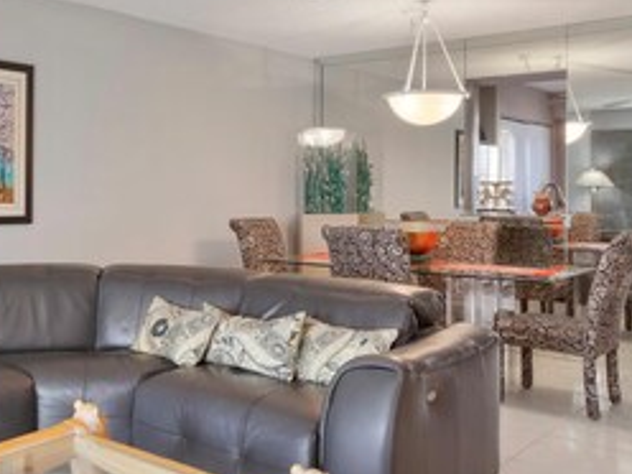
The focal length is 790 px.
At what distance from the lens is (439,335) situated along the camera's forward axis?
327cm

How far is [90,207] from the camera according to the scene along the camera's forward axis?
510 cm

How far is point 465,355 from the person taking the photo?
10.3ft

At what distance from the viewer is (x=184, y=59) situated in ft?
19.0

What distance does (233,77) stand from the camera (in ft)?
20.7

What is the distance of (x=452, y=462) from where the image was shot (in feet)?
10.1

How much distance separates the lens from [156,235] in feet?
18.6

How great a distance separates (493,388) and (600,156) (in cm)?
320

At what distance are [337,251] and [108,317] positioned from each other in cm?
152

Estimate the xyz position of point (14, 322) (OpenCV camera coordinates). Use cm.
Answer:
(-145, 41, 368)

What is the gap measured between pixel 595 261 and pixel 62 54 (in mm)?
3903

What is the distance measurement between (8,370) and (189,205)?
9.27ft

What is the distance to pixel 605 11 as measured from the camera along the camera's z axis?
5582 mm

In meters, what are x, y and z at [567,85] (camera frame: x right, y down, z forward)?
(1.76, -1.12, 6.09)

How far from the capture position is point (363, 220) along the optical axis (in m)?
6.95

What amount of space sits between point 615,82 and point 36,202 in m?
4.11

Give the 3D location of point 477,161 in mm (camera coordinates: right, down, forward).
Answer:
(1266, -639, 6798)

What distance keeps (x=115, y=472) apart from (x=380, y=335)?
1.29 metres
